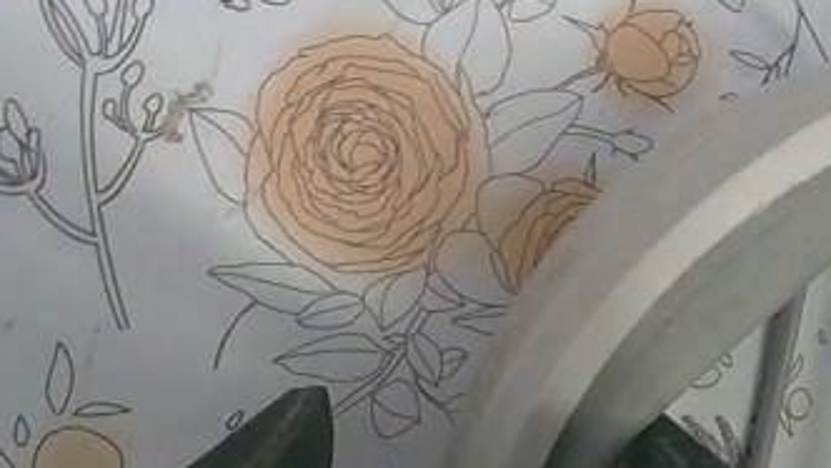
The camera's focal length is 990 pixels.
side-to-side offset of the arched headband at (549, 366) from fingertips
1.0 centimetres right

What's the z-distance of the arched headband at (549, 366) from the camera?
[a] 5.8 centimetres [b] 12.2 centimetres [c] 4.0 centimetres [d] 8.4 centimetres
b

